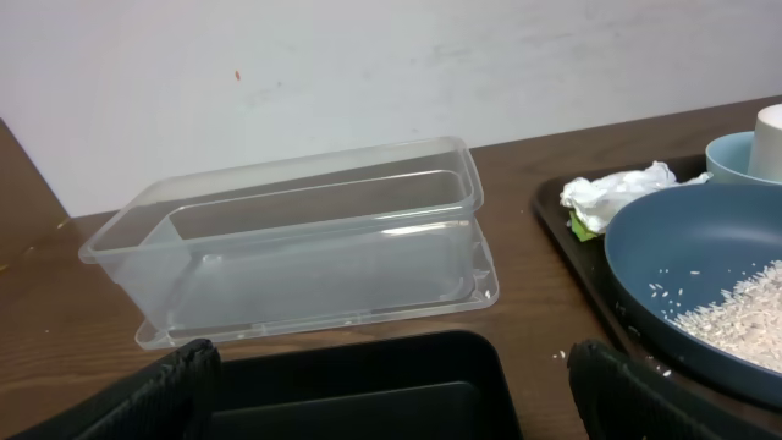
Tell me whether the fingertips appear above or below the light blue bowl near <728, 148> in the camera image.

below

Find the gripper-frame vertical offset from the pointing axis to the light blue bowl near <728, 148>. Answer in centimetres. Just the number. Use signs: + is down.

3

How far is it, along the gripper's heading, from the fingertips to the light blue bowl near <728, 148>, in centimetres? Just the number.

30

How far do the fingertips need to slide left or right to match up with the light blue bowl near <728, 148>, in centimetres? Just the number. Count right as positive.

32

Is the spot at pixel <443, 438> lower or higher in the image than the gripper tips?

lower

